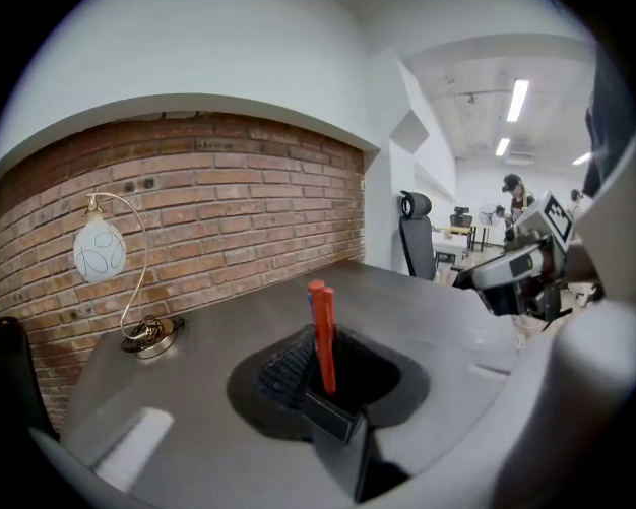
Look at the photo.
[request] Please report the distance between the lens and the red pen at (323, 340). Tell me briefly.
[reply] It's 0.105 metres away.
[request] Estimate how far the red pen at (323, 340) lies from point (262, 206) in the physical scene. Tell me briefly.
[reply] ~0.561 metres
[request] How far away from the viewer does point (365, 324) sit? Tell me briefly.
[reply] 0.380 metres from the camera.
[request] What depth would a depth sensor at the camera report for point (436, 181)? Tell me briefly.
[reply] Roughly 1.723 metres.
